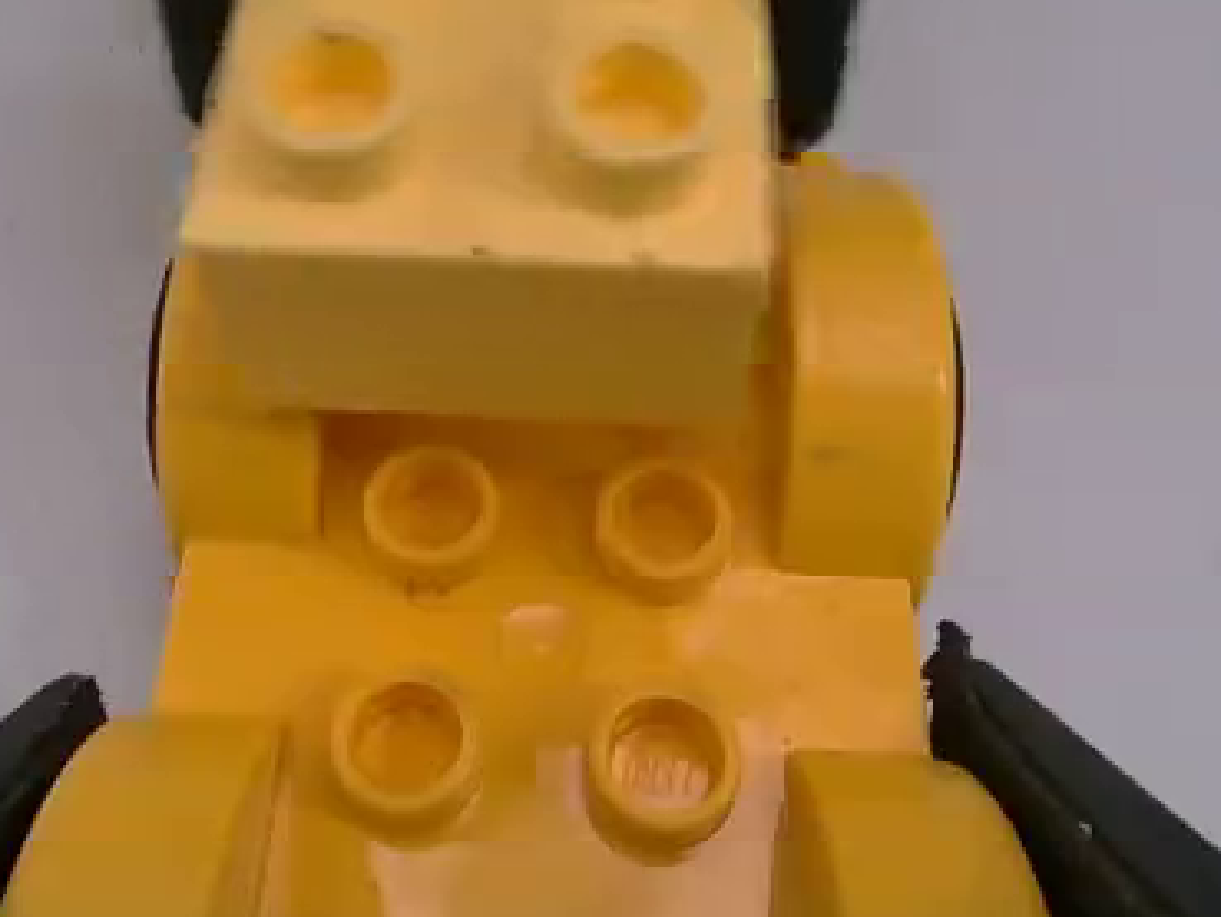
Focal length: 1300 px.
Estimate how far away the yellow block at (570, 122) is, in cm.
7.7
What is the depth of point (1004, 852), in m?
0.07
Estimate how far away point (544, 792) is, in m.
0.08
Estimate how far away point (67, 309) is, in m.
0.13
